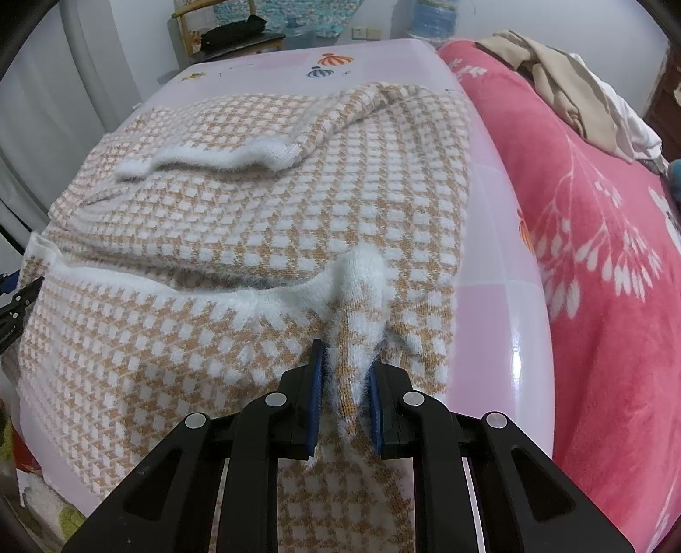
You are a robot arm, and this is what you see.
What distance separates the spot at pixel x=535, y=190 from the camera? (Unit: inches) 6.9
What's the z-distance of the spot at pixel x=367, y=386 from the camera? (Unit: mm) 93
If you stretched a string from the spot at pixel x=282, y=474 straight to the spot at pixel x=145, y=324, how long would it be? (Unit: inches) 4.0
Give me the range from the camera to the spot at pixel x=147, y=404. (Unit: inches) 3.9
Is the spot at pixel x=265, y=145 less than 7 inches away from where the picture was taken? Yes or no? yes
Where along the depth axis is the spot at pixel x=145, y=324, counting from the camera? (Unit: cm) 11.2
